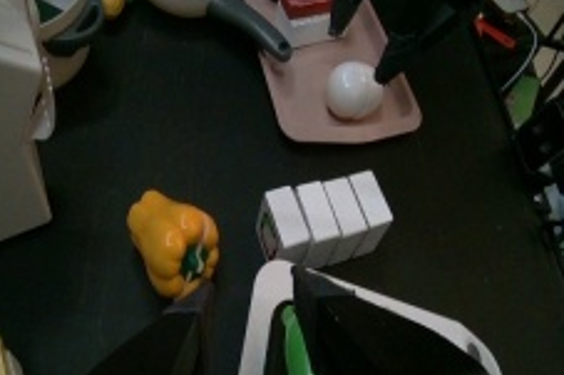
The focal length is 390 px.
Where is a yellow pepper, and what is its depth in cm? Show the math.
Location: (172, 239)
Opposite edges: (141, 255), (214, 223)
Size in the image = sqrt((214 - 141)^2 + (255 - 223)^2) = 80 px
Actual size: about 5.0 cm
Depth = focal length * actual size / size in the image = 390 * 5.0 / 80 = 24.4 cm
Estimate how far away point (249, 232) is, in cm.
31.4
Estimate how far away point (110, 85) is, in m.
0.354
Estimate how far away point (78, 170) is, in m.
0.312
